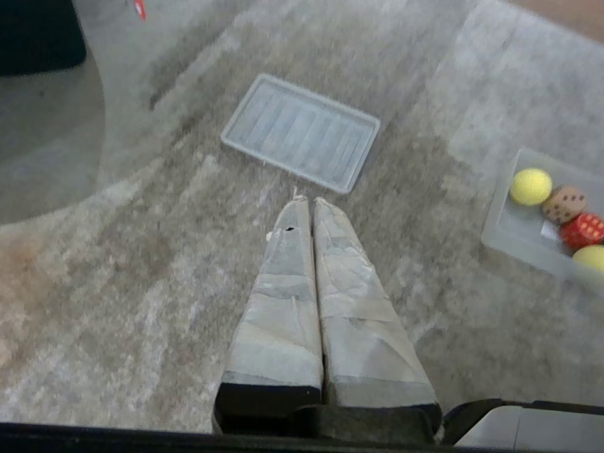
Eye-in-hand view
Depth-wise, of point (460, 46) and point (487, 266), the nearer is point (487, 266).
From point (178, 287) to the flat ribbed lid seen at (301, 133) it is 377 millimetres.
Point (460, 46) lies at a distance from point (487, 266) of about 508 millimetres.
